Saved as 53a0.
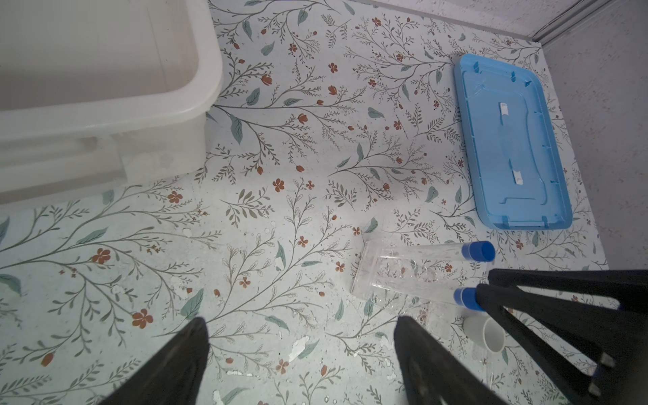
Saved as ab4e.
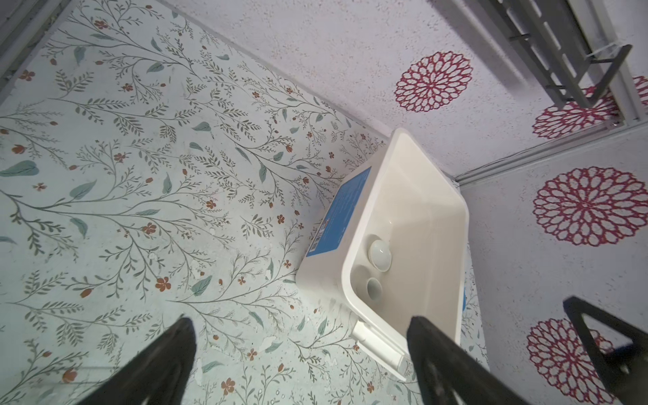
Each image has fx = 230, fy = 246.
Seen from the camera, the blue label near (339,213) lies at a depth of 16.4 in.
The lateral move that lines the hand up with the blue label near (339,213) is 2.7 in right.
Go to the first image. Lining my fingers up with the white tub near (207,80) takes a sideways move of 2.2 in left.
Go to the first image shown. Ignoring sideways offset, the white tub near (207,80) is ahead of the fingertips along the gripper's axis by 3.4 in.
